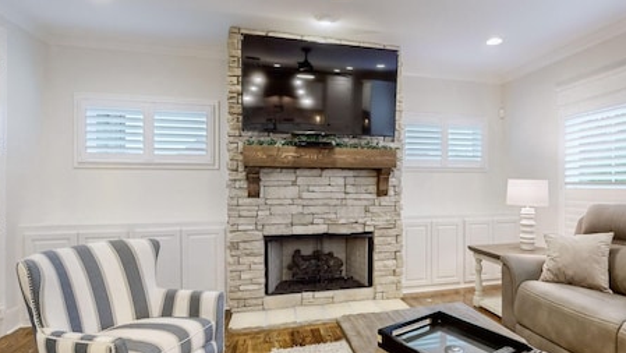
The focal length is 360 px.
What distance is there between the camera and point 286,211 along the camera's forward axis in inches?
143

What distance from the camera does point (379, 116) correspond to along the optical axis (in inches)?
141

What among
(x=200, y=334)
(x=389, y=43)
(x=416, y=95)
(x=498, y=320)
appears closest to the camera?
(x=200, y=334)

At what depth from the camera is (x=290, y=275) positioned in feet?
12.8

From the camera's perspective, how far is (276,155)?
340 centimetres

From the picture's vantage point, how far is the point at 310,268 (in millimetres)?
3854

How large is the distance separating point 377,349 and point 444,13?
269cm

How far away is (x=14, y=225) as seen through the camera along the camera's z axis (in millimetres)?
3546

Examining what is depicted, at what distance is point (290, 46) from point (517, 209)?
3401 mm

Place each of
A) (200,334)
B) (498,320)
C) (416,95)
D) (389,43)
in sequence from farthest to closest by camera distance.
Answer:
(416,95), (389,43), (498,320), (200,334)

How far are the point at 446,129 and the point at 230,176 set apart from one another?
2697mm

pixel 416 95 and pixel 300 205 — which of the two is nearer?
pixel 300 205

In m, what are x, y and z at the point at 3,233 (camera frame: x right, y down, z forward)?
(-2.51, 0.48, 3.36)

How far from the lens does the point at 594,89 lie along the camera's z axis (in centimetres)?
313

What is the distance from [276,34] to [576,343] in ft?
11.2

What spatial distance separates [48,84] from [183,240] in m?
1.99

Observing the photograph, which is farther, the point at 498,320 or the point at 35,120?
the point at 35,120

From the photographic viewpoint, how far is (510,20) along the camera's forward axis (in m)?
2.97

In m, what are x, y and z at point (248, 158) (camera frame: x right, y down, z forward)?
(-0.55, -0.16, 3.37)

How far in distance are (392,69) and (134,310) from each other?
295cm

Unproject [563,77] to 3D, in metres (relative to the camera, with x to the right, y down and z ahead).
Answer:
(2.70, -1.07, 3.51)

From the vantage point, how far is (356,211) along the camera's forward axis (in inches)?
146
